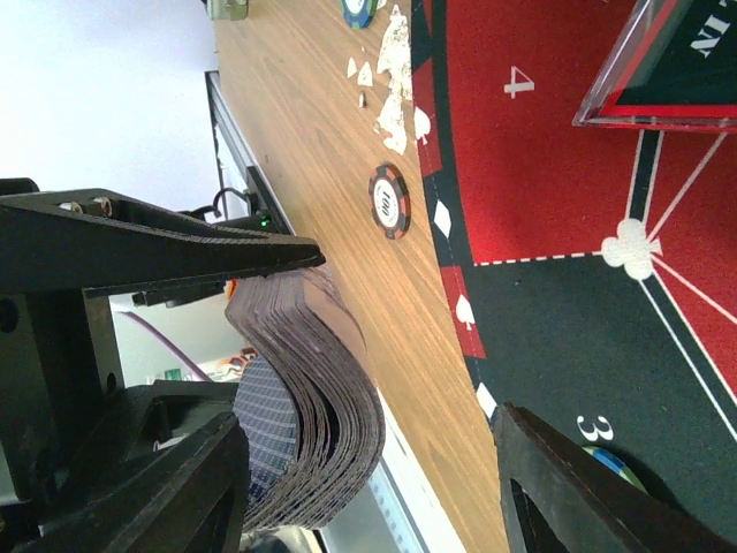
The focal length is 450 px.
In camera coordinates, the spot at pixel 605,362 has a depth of 138mm.
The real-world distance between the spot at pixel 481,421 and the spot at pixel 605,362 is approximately 92mm.
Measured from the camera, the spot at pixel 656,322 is 120mm away.
